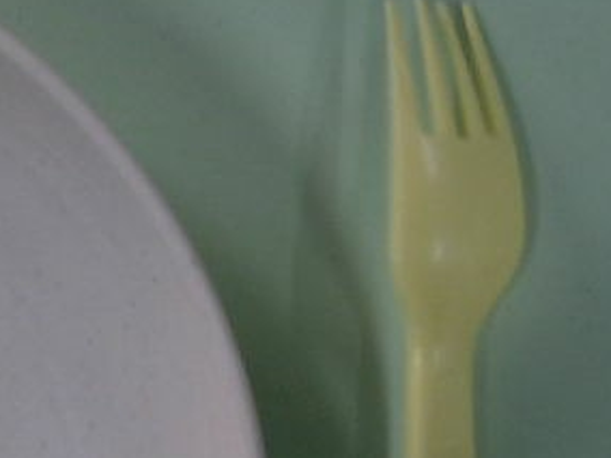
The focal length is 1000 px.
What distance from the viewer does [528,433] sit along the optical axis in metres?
0.167

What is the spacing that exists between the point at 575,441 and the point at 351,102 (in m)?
0.070

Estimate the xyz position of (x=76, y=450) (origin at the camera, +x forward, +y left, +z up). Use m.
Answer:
(0.176, 0.040, -0.039)

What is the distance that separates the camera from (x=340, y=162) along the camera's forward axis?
0.173 meters

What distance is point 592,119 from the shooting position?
16.5cm

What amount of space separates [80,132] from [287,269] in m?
0.041

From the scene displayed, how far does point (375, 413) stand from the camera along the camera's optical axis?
0.564ft

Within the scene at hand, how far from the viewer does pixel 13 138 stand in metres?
0.168

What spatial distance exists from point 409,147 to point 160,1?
50mm

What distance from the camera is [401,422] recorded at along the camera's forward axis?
0.562ft

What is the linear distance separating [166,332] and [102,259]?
16 mm

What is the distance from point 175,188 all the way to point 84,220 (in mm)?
17

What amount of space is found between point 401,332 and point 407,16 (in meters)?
0.054

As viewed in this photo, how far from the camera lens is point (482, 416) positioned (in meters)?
0.169

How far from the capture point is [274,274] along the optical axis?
17.5 cm

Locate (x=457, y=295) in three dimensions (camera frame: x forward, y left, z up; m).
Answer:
(0.167, -0.026, -0.011)

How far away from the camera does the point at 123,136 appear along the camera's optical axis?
17.9 cm

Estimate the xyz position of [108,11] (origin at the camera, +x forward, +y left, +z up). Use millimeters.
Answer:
(179, 34, 37)
